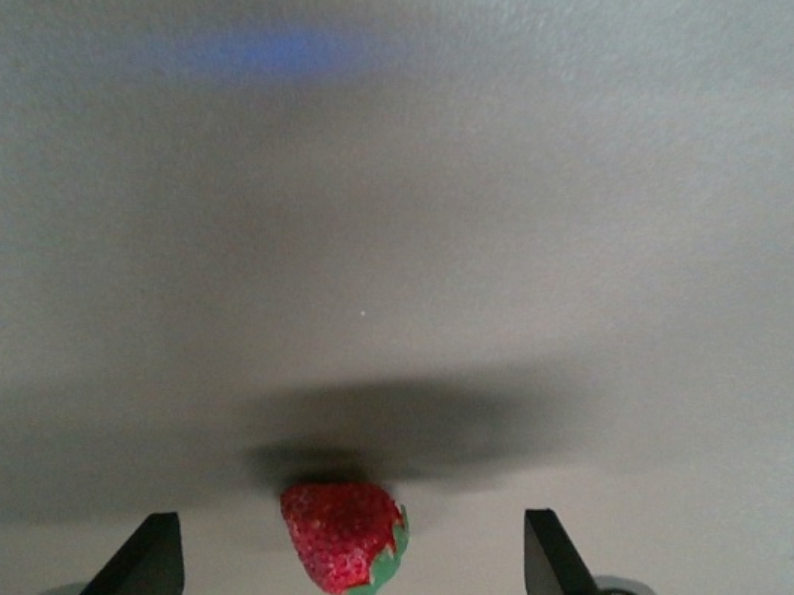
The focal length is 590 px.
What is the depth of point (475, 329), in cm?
15.3
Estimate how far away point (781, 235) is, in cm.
14.7
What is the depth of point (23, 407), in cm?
15.2
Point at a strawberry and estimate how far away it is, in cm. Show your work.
Location: (347, 526)
Endpoints: (293, 543), (406, 543)
Apparent span = 406 − 293 = 113 px
Real span ≈ 3.1 cm
Distance from the camera = focal length × real span / apparent span = 590 × 3.1 / 113 = 16.2 cm
